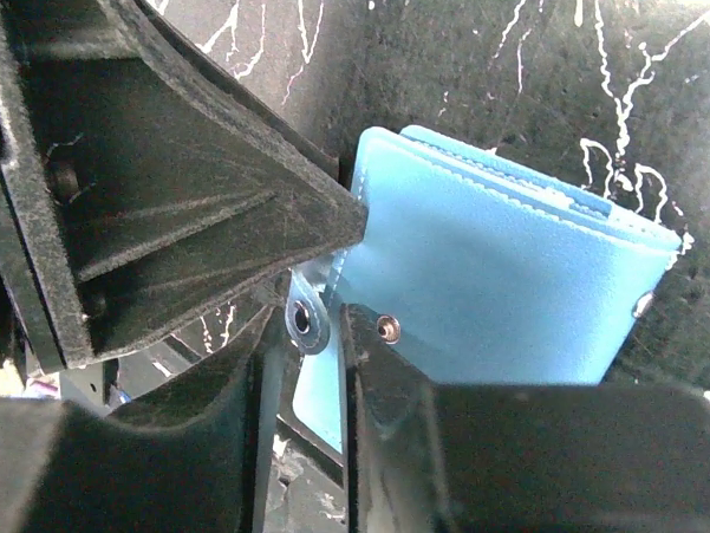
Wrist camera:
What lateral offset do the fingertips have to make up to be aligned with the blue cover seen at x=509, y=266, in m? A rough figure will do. 0.05 to the right
